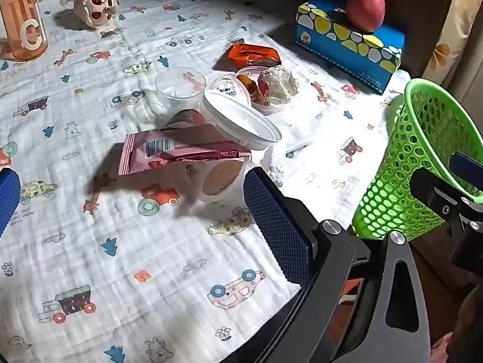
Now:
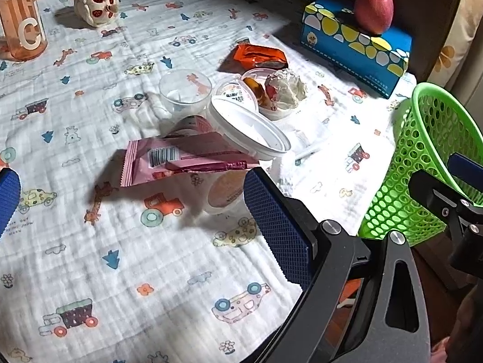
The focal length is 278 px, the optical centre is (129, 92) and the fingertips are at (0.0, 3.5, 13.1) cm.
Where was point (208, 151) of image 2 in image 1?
[202, 141]
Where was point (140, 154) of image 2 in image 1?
[136, 145]
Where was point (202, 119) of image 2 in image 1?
[197, 113]
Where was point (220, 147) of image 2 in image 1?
[214, 138]
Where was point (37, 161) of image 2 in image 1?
[38, 155]
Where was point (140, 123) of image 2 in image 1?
[138, 118]
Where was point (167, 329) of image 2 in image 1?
[164, 315]
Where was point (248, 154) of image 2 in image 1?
[239, 143]
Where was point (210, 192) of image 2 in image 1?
[205, 182]
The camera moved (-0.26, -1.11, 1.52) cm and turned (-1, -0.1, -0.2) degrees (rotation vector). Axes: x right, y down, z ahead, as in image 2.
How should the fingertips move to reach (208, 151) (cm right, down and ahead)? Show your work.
In image 1: (202, 141)
Lens distortion: small
With the camera's turn undone = (202, 141) rotated by (1, 0.1, 0.2) degrees = (202, 136)
Shift in y = 136 - 151 = -15 px
Pixels from centre = 136 - 92 = 44 px
Depth = (focal length · move down - pixels from centre · move ahead) / shift = (278 · (-1.11) - 44 · 1.52) / (-15) = (-308.58 - 66.88) / (-15) = -375.46 / (-15) = 25.0 cm
Right of the camera ≈ 7.4 cm
Down from the camera ≈ 5.5 cm
Offset = (right, down, depth) - fingertips = (7.4, 5.5, 25.0) - (0.0, 3.5, 13.1) = (7.4, 2.0, 11.9) cm
Would the fingertips close on that exact spot? no
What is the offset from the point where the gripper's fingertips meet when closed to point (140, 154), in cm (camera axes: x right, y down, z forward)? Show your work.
In image 1: (136, 145)
Lens distortion: small
With the camera's turn undone = (136, 145) rotated by (1, 0.1, 0.2) degrees = (136, 140)
Shift in y = 140 - 154 = -14 px
Pixels from centre = 140 - 92 = 48 px
Depth = (focal length · move down - pixels from centre · move ahead) / shift = (278 · (-1.11) - 48 · 1.52) / (-14) = (-308.58 - 72.96) / (-14) = -381.54 / (-14) = 27.3 cm
Right of the camera = (x - centre x) · depth / focal length = (140 - 129) · 27.3 / 278 = 1.1 cm
Down from the camera = (y - centre y) · depth / focal length = (154 - 92) · 27.3 / 278 = 6.1 cm
Offset = (right, down, depth) - fingertips = (1.1, 6.1, 27.3) - (0.0, 3.5, 13.1) = (1.1, 2.6, 14.2) cm
Would the fingertips close on that exact spot? no
